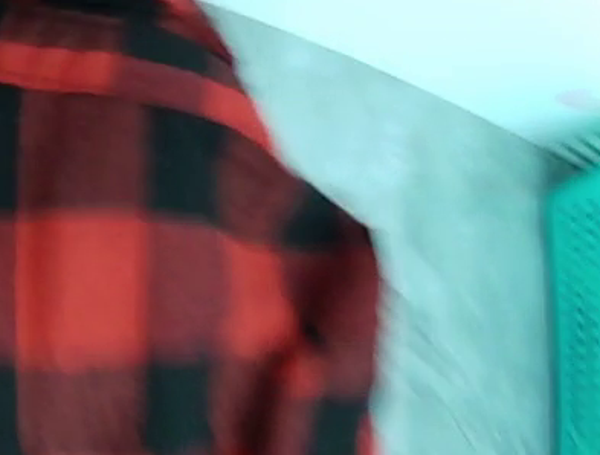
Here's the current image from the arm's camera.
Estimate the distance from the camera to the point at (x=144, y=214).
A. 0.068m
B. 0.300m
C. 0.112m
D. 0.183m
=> D
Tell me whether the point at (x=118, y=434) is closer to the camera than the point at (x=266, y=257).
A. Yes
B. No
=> A
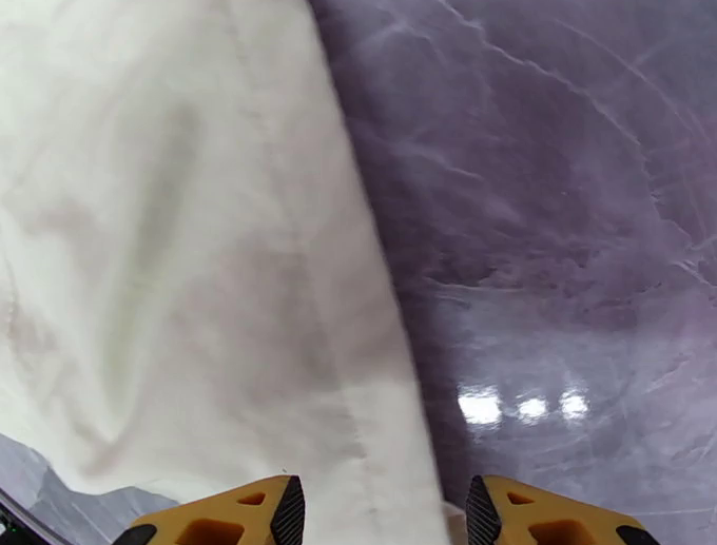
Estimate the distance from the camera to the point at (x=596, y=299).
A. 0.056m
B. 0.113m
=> B
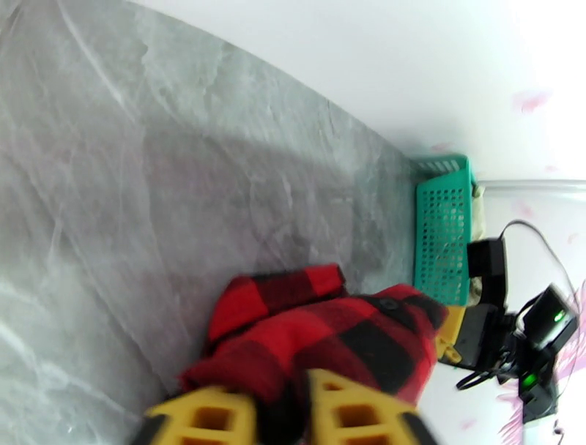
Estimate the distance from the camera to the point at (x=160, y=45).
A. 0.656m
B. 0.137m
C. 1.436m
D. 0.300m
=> B
